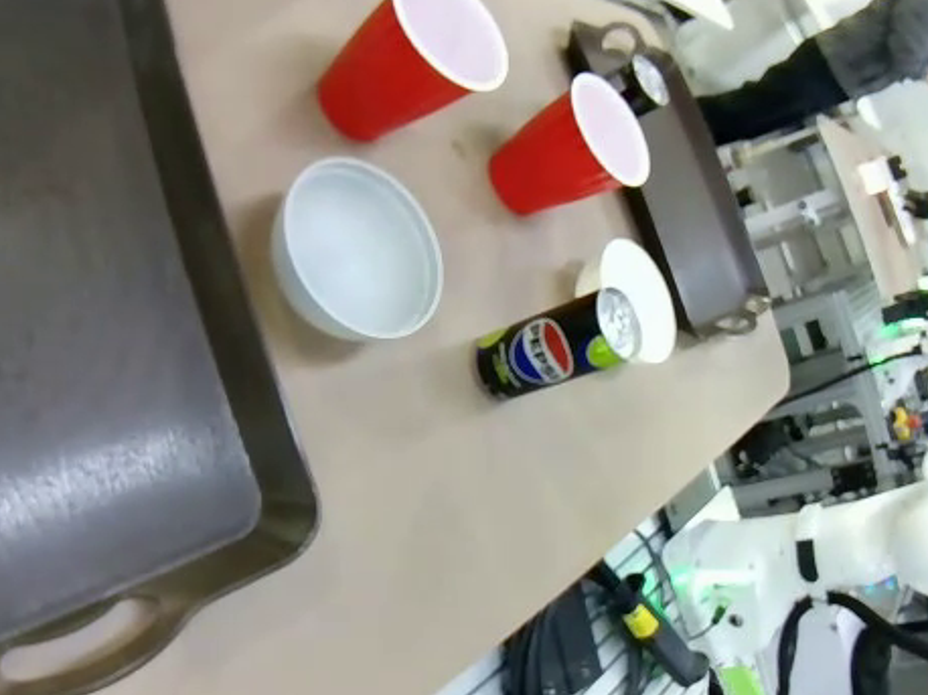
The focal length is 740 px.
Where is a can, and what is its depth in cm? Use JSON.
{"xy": [586, 335], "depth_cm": 46.0}
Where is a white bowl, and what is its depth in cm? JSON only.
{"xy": [357, 250], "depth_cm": 46.0}
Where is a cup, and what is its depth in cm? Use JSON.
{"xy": [438, 15], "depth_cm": 45.3}
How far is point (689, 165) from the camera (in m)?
0.915
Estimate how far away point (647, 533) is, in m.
0.920
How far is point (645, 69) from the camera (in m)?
0.605
